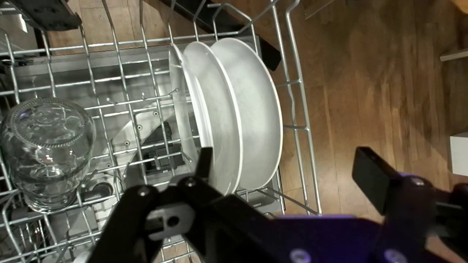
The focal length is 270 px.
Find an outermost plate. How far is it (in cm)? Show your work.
Pixel: (254, 113)
Endpoints: (238, 39), (266, 184)
Apparent size = √((266 - 238)² + (184 - 39)²) = 148 px
Actual size ≈ 17.1 cm
Depth = focal length · actual size / apparent size = 270 · 17.1 / 148 = 31.2 cm
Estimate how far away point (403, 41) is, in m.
1.286
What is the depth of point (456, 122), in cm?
142.8
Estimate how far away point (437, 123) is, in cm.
138.7
